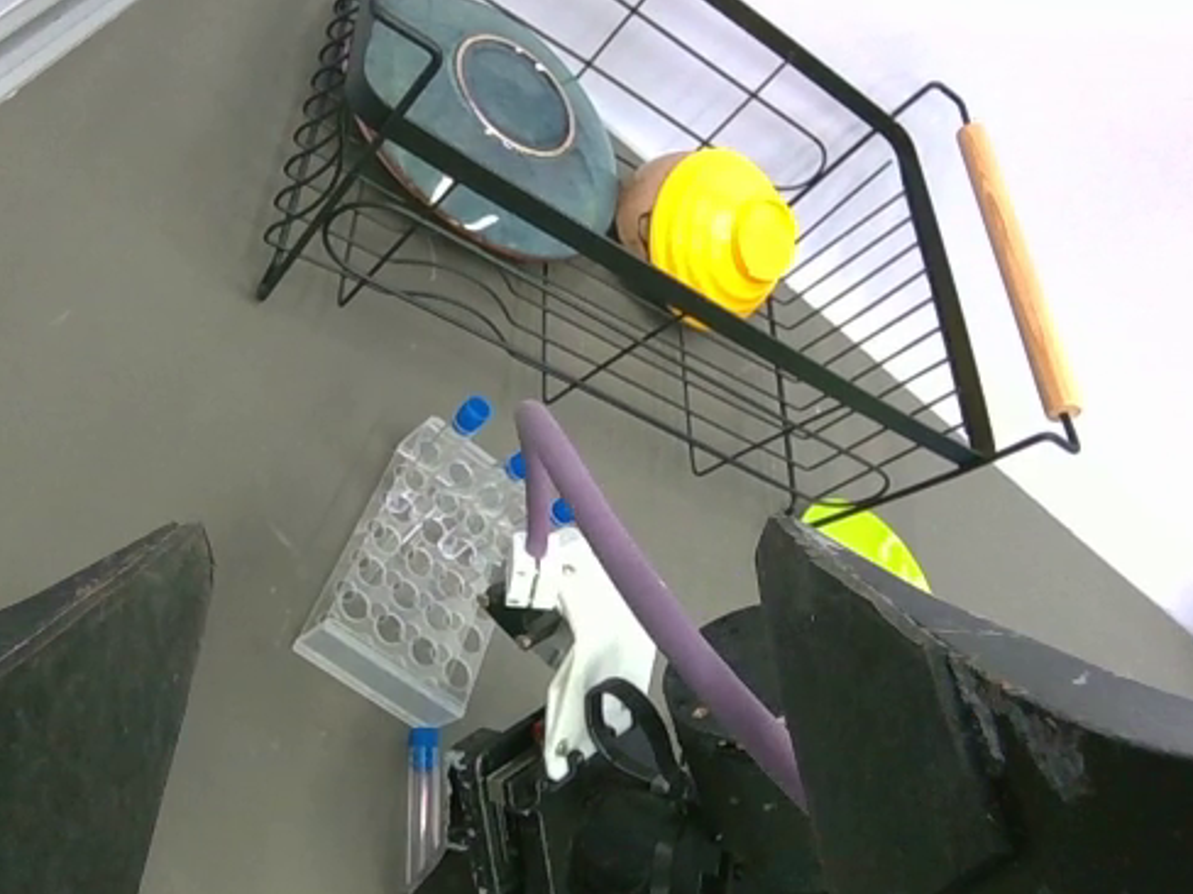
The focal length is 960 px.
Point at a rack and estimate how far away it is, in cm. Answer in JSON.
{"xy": [839, 394], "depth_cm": 49.8}
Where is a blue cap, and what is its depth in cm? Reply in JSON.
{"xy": [475, 409], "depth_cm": 47.1}
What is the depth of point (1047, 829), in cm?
7.1
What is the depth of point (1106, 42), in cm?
64.4
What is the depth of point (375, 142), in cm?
39.6
